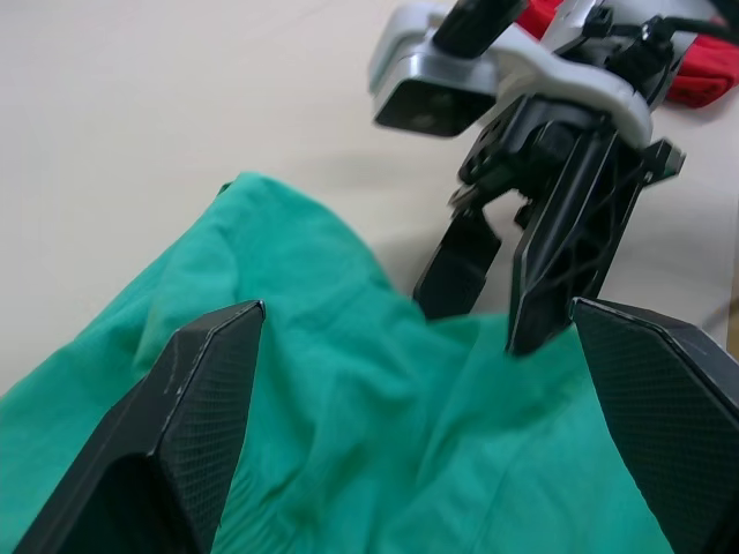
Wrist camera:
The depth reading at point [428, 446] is 0.172 m.
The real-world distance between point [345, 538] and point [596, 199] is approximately 0.145 m.
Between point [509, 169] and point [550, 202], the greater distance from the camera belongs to point [509, 169].
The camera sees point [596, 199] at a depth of 0.156 m.
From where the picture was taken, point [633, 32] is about 0.169 m away.
